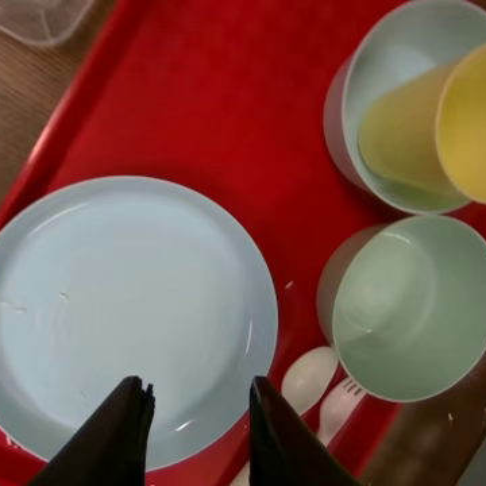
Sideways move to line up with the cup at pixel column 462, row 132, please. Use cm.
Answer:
14.7 cm to the right
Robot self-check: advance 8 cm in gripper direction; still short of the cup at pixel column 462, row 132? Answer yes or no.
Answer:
Yes
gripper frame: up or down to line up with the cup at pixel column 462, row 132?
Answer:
Up
